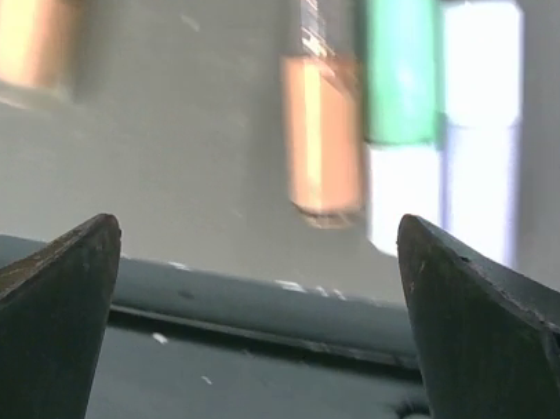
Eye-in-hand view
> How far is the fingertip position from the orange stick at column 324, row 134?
8.2 centimeters.
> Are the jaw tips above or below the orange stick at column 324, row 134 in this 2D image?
Below.
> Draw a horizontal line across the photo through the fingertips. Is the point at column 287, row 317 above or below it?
Below.
